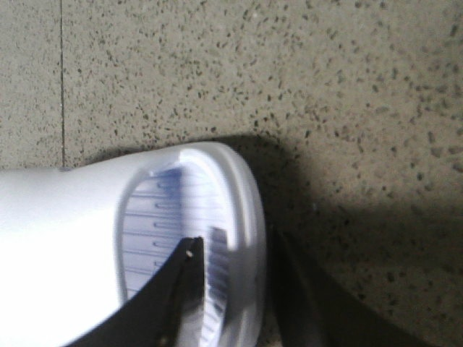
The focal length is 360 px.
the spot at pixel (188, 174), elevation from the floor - 23 millimeters
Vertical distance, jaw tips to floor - 26 millimeters
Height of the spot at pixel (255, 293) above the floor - 27 millimeters
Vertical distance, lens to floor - 125 millimeters
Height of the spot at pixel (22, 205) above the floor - 54 millimeters
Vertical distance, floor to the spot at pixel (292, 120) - 0 millimeters
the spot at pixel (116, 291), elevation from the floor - 43 millimeters
